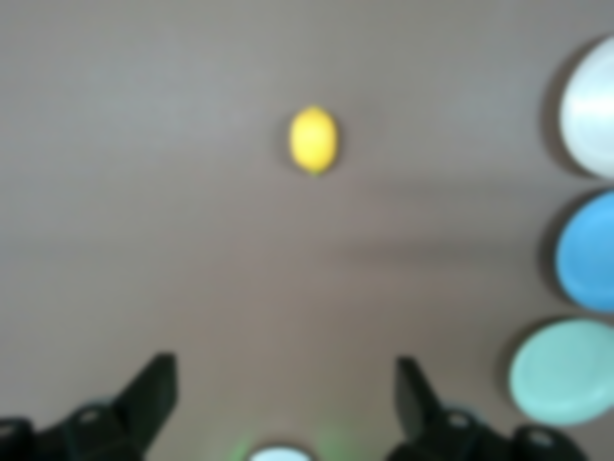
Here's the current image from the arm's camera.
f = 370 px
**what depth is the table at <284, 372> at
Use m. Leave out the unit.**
0.643

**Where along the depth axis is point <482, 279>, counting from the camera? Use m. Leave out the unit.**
0.600

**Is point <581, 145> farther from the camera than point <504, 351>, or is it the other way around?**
point <504, 351>

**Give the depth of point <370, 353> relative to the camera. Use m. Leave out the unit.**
0.634

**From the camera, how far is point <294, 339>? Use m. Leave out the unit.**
0.628

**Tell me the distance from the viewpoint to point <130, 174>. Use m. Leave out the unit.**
0.560

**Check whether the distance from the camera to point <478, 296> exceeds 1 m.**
no

